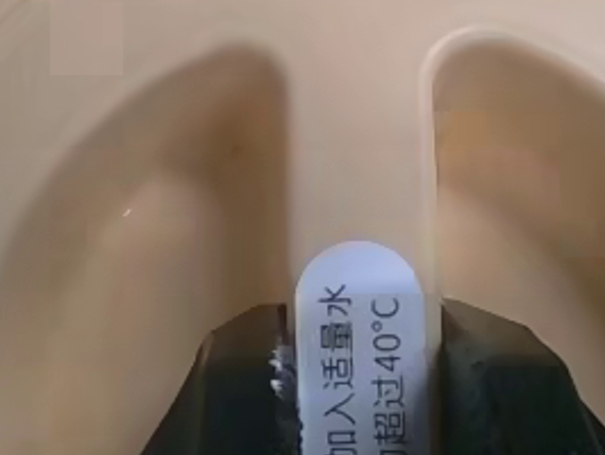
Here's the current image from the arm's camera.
1. quick q: the round pale-orange lid @ [224, 7] under 20 centimeters from the cam?
Yes.
2. How far is the round pale-orange lid @ [224, 7] from the point at [458, 133]?
3.3 centimeters.
3. Estimate the distance between the camera and the point at [330, 340].
8.6 centimeters.
4. Does the point at [46, 1] fall at a range of less than 5.3 centimeters from the camera?
No.
